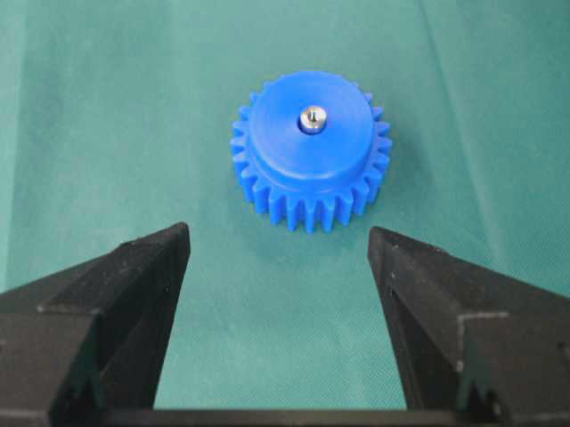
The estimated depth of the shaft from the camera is twenty-seven centimetres.
